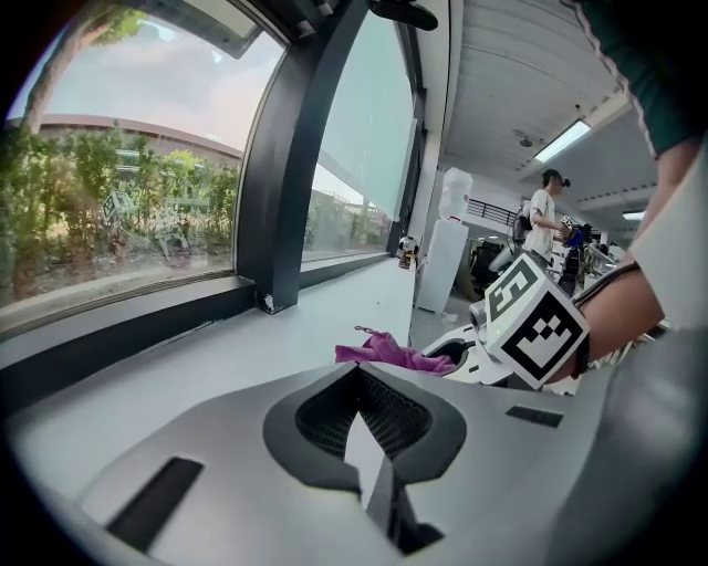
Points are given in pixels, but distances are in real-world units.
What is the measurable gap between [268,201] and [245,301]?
0.18m

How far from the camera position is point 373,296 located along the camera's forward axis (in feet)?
1.66

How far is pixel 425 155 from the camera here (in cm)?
222.4

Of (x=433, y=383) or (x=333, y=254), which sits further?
(x=333, y=254)

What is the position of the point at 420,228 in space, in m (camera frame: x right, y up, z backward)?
(1.009, 0.828, -2.432)

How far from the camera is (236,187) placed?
26.2 centimetres

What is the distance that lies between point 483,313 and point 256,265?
0.34m

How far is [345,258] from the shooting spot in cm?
78.4

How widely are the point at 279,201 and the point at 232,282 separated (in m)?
0.17

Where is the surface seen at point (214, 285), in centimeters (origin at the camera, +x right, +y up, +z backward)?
(-24.2, -0.8, -23.5)

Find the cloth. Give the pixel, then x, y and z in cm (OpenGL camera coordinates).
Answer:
(386, 352), at (3.6, -8.2, -18.3)

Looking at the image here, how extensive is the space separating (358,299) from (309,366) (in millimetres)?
278

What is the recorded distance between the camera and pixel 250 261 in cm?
28.2

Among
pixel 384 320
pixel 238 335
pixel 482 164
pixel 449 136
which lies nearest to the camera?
pixel 238 335

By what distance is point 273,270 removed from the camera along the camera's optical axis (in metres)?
0.27

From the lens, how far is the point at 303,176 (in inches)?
10.09

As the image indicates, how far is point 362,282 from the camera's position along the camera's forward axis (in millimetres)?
630

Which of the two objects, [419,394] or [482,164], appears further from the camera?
[482,164]

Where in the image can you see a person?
(545, 216)
